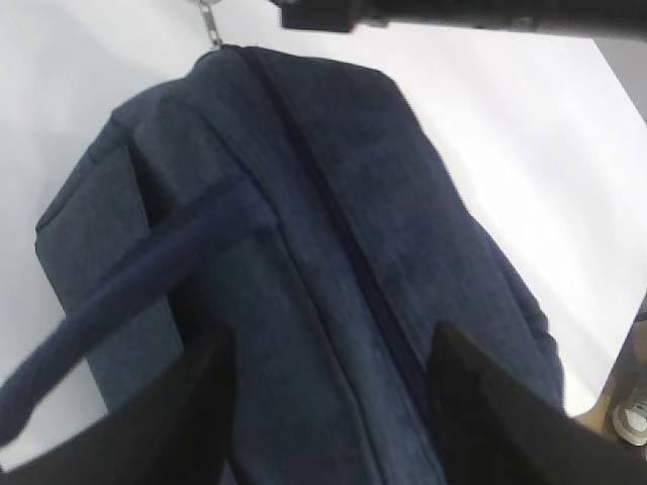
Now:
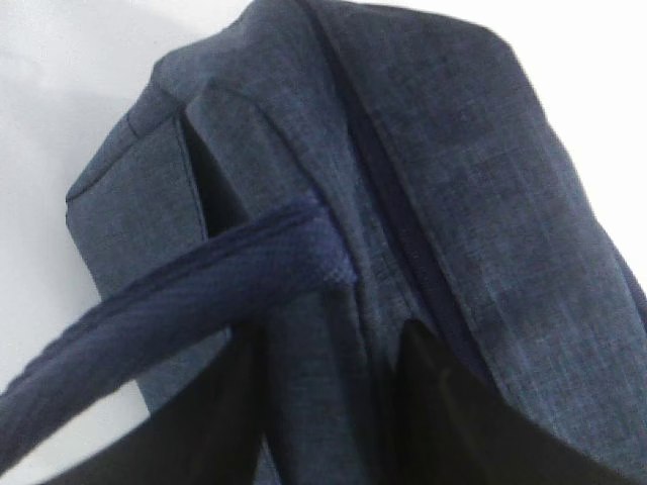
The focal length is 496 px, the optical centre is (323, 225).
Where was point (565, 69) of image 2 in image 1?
[496, 151]
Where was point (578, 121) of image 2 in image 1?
[510, 195]
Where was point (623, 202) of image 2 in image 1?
[555, 268]
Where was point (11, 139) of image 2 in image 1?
out of view
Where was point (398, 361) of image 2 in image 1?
on the gripper
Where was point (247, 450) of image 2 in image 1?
on the gripper
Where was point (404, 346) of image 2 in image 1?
on the gripper
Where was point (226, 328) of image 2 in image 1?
[168, 301]
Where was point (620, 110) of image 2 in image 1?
[548, 188]
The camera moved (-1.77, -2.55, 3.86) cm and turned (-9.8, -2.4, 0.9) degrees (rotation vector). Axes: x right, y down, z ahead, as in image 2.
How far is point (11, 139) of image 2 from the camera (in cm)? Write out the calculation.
In image 1: out of view, so can't triangulate
Depth by eye ≈ 24.2 cm
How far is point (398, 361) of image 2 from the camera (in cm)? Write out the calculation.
In image 1: it moves with the camera, so can't triangulate
Depth by eye ≈ 11.4 cm
